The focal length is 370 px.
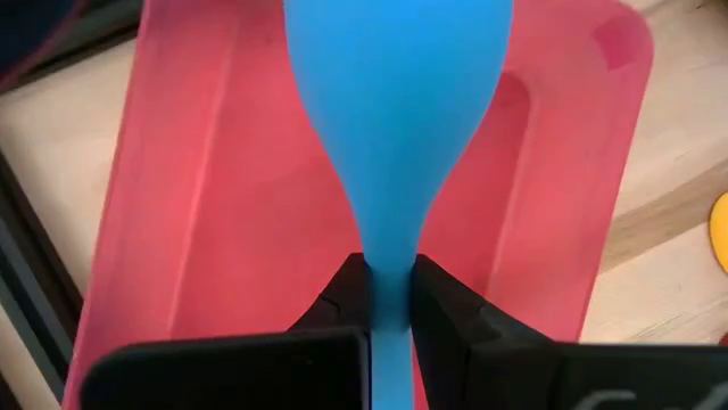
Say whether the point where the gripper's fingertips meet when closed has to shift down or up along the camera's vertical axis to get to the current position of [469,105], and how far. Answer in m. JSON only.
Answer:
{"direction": "up", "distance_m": 0.039}

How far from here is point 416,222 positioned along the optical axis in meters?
0.081

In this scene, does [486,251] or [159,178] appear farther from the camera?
[486,251]

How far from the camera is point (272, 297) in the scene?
192 millimetres

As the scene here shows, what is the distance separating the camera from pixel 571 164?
0.205 meters

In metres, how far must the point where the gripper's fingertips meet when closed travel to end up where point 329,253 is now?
0.088

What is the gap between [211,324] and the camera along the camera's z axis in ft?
0.623

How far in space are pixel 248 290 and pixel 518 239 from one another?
148 millimetres

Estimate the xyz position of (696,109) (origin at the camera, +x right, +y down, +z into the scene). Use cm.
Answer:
(19.1, -5.7, 21.1)

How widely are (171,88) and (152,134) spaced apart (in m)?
0.021

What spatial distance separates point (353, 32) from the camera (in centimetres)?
6.6

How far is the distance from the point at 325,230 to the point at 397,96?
13.0 cm

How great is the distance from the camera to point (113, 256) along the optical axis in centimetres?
14.2

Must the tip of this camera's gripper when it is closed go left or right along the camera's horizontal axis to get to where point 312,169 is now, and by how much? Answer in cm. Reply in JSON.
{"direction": "left", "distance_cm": 3.8}

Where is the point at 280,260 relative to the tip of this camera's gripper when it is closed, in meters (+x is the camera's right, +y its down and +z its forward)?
(-0.055, 0.008, 0.081)

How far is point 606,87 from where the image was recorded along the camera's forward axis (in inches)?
6.12

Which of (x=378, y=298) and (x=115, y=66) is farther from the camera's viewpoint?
(x=115, y=66)

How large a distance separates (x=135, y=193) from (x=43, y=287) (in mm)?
76

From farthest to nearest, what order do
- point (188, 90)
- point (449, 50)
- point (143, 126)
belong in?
1. point (188, 90)
2. point (143, 126)
3. point (449, 50)

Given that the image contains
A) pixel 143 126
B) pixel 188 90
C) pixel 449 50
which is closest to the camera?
pixel 449 50

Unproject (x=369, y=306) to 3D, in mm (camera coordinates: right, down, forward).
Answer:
(1, 19, 73)

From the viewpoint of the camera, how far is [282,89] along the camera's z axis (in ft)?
0.595

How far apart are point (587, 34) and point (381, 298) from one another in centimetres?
14.9

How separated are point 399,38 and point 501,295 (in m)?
0.176

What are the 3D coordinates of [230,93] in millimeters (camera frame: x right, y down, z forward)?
(-67, -56, 180)

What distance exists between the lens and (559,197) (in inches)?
8.10

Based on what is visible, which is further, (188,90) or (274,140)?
(274,140)
